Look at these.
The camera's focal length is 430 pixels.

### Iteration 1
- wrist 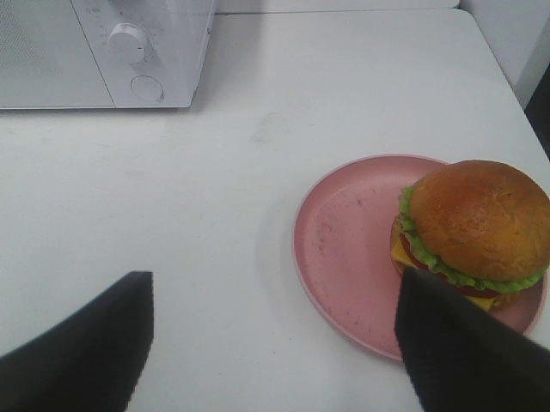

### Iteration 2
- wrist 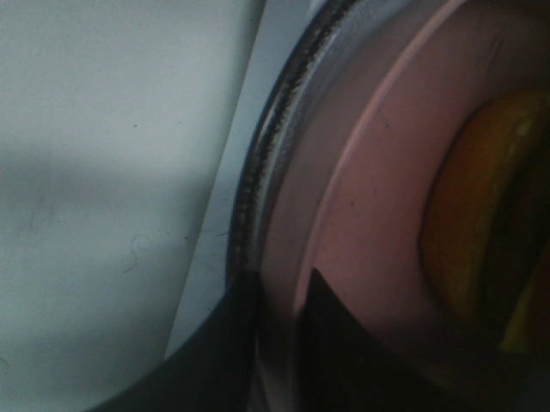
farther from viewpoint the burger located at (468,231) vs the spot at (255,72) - the spot at (255,72)
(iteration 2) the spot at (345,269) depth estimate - 13cm
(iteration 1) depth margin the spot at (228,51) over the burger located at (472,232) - 31cm
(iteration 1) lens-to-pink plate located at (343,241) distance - 40cm
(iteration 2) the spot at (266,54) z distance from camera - 16cm
